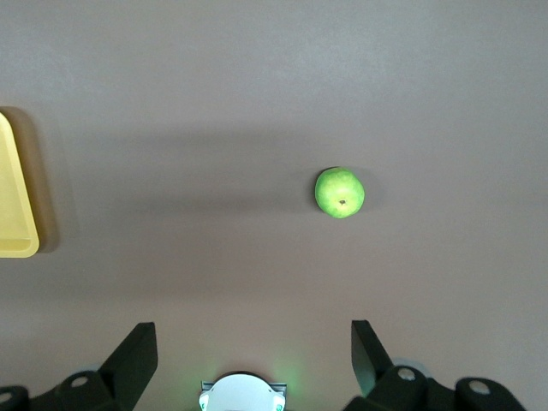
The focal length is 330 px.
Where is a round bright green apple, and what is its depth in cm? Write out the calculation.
Location: (339, 190)
Edges: (321, 175), (357, 211)
Span in the image = √((357 - 321)² + (211 - 175)²) = 51 px
Physical span ≈ 8.1 cm
Distance = focal length × physical span / span in the image = 330 × 8.1 / 51 = 52.4 cm
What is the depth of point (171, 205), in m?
0.588
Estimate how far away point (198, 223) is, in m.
0.599
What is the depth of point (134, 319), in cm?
67.0
